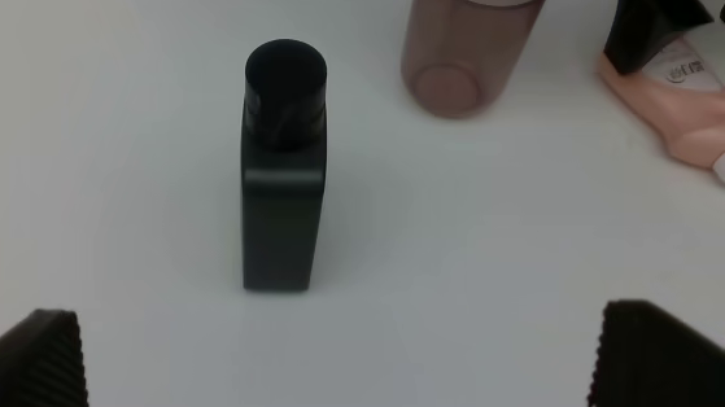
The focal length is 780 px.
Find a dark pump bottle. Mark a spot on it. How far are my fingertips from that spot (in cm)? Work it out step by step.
Where the fingertips would meet: at (338, 330), depth ≈ 12.4 cm
Dark pump bottle: at (285, 114), depth ≈ 27.9 cm
Ahead = object depth − fingertip depth = 27.9 − 12.4 = 15.5 cm
Right of the fingertips ≈ -1.4 cm
Down from the fingertips ≈ -3.9 cm
Straight-line distance = √(ahead² + right² + down²) = √(15.5² + (-1.4)² + (-3.9)²) = 16.0 cm
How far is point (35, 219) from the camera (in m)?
0.41
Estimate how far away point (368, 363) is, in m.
0.38
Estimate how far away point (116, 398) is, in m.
0.36
